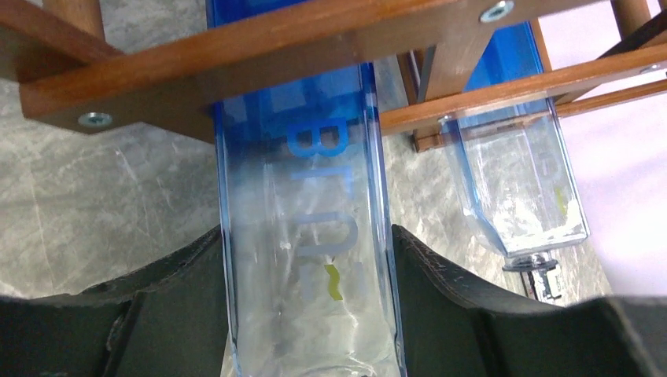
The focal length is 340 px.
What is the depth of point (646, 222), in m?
0.467
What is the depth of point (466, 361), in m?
0.066
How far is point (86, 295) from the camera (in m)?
0.069
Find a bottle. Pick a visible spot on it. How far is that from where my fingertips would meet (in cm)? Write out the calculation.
Where the fingertips would meet: pixel (318, 230), depth ≈ 14.9 cm
Bottle: pixel (311, 274), depth ≈ 12.0 cm
Ahead = object depth - fingertip depth = 12.0 - 14.9 = -2.9 cm
Right of the fingertips ≈ -0.1 cm
Down from the fingertips ≈ 1.2 cm
Straight-line distance = √(ahead² + right² + down²) = √((-2.9)² + (-0.1)² + 1.2²) = 3.1 cm
